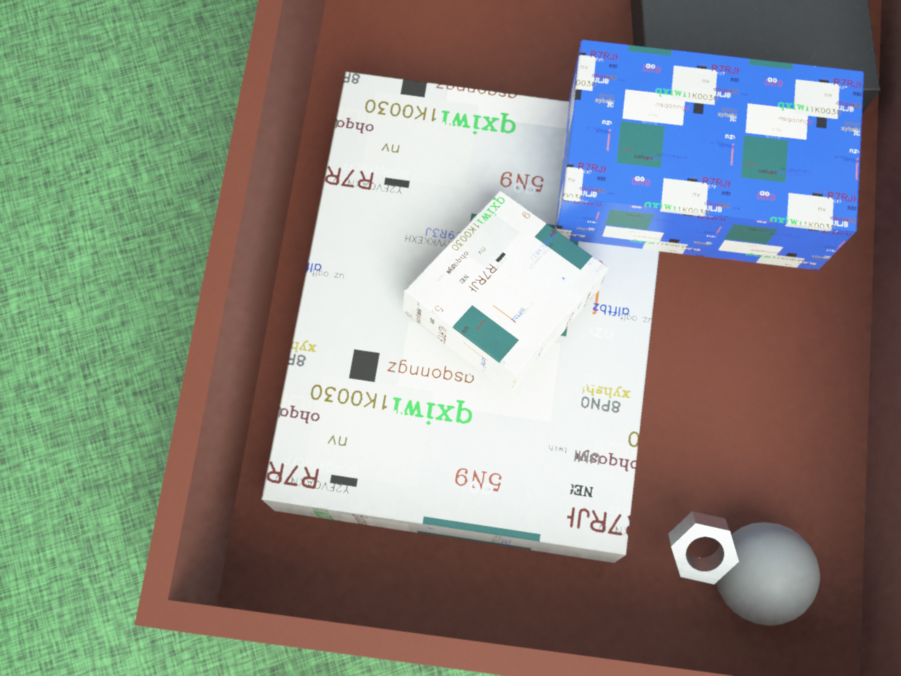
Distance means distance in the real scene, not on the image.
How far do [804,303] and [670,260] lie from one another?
0.287ft

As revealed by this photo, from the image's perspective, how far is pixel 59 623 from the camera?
2.233 feet

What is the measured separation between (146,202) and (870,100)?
467 millimetres

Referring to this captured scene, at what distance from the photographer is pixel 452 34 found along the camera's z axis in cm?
78.3

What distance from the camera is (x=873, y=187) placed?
29.56 inches

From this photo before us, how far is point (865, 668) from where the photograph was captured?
26.00 inches

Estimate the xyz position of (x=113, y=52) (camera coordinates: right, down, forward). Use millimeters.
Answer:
(-227, -192, 783)

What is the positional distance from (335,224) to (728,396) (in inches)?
10.26

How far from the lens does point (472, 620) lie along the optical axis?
2.222ft

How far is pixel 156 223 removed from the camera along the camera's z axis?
0.749 m

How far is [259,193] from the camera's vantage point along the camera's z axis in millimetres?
658

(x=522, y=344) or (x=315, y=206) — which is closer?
(x=522, y=344)

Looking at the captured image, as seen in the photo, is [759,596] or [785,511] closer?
[759,596]

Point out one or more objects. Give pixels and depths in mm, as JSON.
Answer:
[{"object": "ball", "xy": [770, 574], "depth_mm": 629}]

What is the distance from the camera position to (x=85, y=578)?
2.256 ft

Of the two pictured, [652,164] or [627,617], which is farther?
[627,617]

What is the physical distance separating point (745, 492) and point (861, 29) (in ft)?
0.989

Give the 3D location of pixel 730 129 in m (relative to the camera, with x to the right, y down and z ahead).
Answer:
(0.152, -0.113, 0.633)
